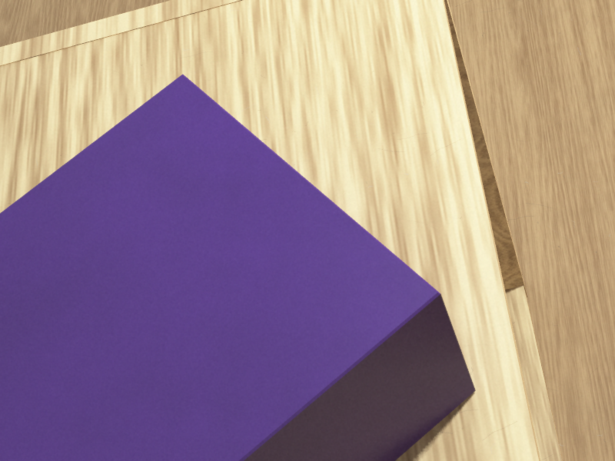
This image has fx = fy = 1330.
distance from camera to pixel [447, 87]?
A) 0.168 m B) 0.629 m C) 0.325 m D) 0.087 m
B
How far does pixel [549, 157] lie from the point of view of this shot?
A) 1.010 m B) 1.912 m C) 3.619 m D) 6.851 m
A
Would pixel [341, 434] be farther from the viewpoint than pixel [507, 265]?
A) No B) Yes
A
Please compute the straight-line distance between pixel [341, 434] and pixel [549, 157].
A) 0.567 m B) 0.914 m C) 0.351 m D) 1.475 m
A
